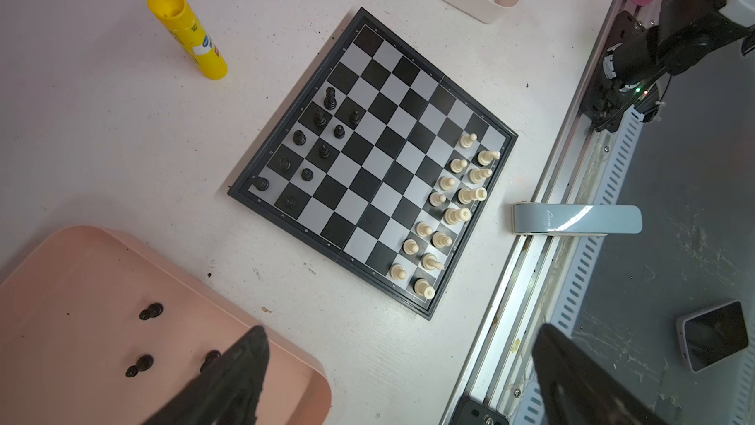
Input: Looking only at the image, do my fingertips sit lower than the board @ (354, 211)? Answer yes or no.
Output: yes
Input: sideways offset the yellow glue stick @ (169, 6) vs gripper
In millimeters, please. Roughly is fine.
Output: left 174 mm
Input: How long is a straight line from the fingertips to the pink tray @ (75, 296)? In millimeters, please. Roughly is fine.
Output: 332 mm
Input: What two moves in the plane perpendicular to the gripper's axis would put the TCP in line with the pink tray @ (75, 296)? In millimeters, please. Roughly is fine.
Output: left 289 mm; down 107 mm
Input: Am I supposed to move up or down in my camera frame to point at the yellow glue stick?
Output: up
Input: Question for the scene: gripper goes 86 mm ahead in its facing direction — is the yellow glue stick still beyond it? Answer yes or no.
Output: yes
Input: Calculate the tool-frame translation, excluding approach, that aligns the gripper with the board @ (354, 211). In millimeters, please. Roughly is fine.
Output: left 46 mm; down 72 mm
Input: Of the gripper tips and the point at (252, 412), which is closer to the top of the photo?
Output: the gripper tips
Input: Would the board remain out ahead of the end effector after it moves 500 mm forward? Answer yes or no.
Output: no
